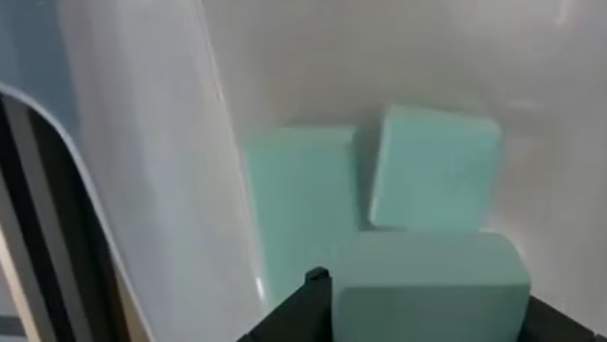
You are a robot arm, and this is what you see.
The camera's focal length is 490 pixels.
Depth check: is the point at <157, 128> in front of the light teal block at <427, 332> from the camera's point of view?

Nope.

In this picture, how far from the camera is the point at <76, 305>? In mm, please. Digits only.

192

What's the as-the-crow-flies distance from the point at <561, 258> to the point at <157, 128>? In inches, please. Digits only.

5.4

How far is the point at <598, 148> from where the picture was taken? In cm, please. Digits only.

13.6

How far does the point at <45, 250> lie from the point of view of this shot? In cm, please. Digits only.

18.4

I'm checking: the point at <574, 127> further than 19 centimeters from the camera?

Nope.

